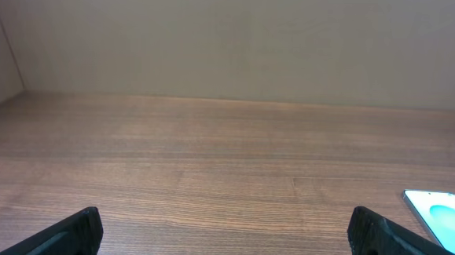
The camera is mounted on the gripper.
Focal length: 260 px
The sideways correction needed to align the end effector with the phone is 272 mm to the right.
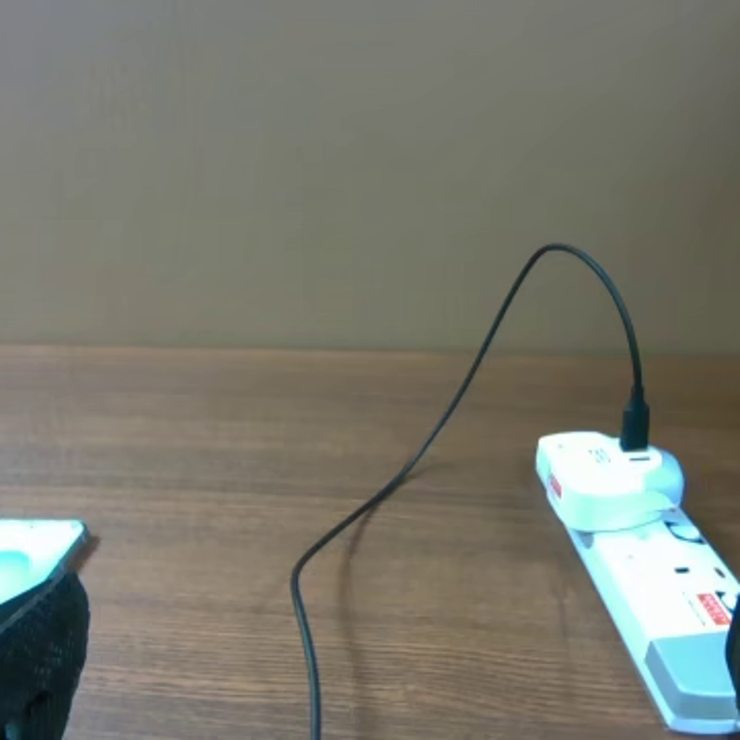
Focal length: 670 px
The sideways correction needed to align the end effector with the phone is 222 mm to the left.
